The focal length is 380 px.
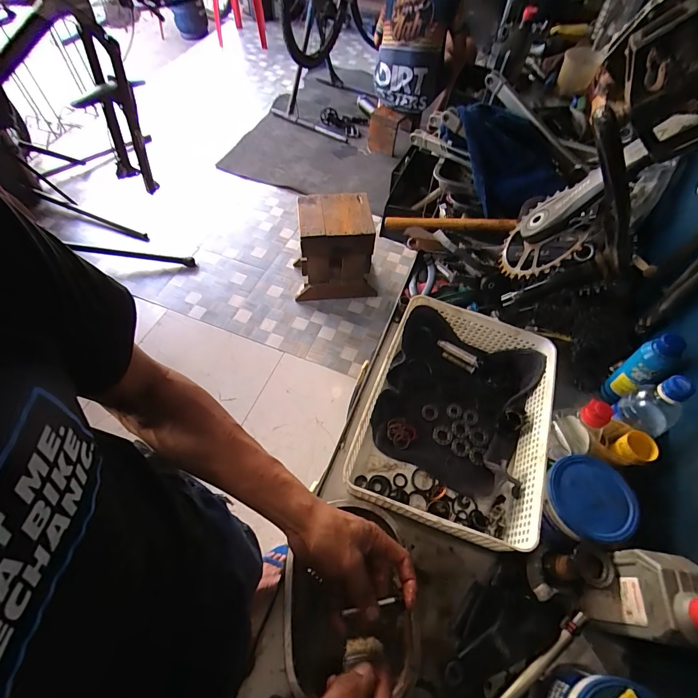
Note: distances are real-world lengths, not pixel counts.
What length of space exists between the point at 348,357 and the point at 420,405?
105.6 centimetres

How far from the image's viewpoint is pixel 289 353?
1647mm

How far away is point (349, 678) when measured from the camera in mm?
354

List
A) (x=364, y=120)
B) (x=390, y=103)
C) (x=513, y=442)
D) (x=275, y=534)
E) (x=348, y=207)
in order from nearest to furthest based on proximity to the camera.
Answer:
(x=513, y=442) → (x=275, y=534) → (x=348, y=207) → (x=390, y=103) → (x=364, y=120)

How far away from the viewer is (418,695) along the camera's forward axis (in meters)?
0.43

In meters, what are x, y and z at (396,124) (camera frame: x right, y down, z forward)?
(0.266, -1.267, 2.124)

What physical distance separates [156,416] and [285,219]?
1.88 m

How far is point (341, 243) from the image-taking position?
1.51 metres

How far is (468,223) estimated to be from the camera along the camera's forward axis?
2.553 ft

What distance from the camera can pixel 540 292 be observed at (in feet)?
1.56

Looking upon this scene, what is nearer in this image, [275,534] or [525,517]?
[525,517]

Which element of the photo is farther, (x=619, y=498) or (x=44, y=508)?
(x=619, y=498)

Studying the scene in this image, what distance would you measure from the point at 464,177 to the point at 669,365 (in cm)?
54.3

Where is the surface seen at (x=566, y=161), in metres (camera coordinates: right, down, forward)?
(0.442, -0.380, 0.764)

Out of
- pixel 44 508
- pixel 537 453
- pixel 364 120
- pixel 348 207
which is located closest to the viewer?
pixel 44 508

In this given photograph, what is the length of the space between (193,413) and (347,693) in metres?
0.31

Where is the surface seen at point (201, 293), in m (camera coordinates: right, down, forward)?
(-0.700, -0.264, 1.782)

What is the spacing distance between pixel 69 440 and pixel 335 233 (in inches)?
53.44

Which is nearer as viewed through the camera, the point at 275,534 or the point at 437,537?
the point at 437,537

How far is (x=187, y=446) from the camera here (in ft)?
1.35

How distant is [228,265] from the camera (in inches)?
74.29

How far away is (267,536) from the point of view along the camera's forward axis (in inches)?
47.81

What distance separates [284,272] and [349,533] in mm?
1623
